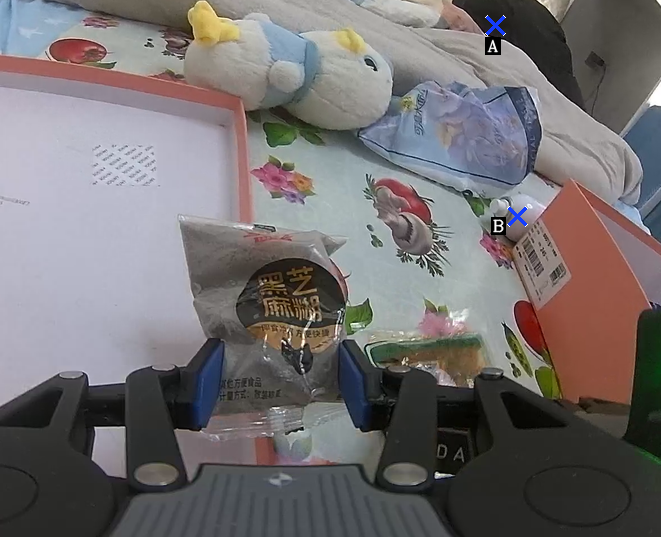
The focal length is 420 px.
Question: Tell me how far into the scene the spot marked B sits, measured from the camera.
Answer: around 452 millimeters

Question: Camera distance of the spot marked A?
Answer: around 1084 millimeters

